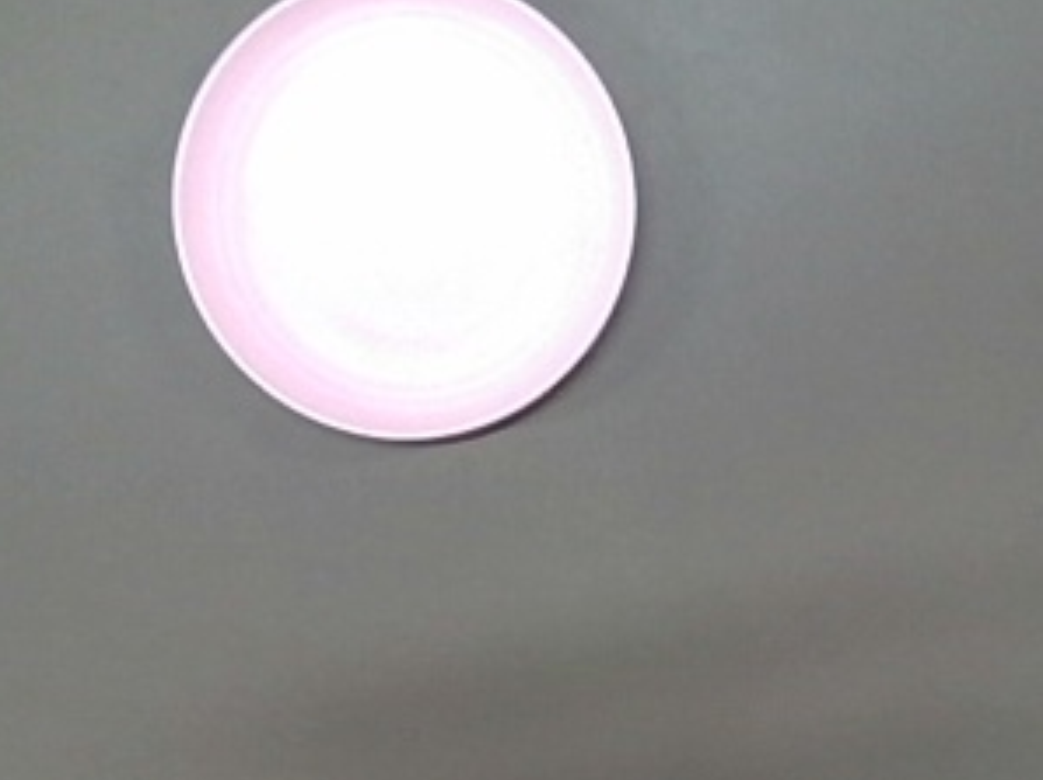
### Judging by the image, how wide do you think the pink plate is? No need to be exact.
197 mm

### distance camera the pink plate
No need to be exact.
590 mm

